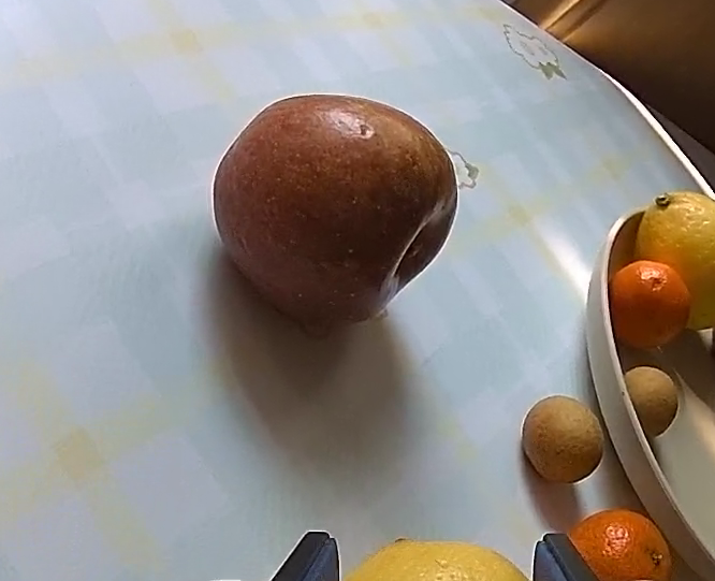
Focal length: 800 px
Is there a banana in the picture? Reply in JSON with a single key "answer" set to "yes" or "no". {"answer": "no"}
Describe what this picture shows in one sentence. A large brownish-red apple sits on a pale checked table, with small round fruits and a white dish of fruit to the right and a yellow fruit between the gripper's jaws at the bottom.
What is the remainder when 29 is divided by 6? The remainder is 5, because 6 times 4 is 24 and 29 minus 24 is 5.
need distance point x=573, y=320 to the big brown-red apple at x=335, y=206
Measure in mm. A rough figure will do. 155mm
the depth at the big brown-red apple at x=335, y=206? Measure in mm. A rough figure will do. 190mm
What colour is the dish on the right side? White or off-white
